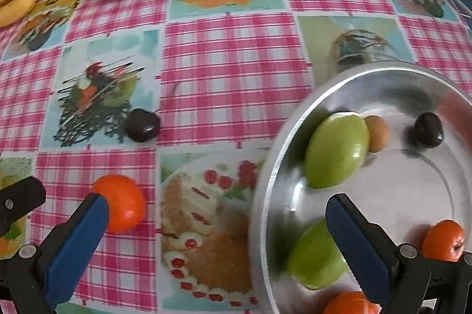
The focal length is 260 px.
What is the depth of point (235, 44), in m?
0.23
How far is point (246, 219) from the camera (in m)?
0.17
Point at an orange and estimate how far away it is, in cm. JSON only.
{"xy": [125, 198], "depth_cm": 15.5}
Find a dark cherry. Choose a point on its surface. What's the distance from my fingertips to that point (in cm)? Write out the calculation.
Where the fingertips would meet: pixel (217, 193), depth ≈ 12.9 cm
Dark cherry: pixel (141, 125), depth ≈ 18.6 cm
Forward = object depth - fingertip depth = 18.6 - 12.9 = 5.7 cm
Right of the fingertips ≈ -5.4 cm
Down from the fingertips ≈ -3.3 cm
Total distance = sqrt(forward^2 + right^2 + down^2) = sqrt(5.7^2 + (-5.4)^2 + (-3.3)^2) = 8.5 cm
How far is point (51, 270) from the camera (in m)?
0.06
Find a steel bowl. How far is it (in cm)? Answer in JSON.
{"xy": [405, 187], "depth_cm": 16.0}
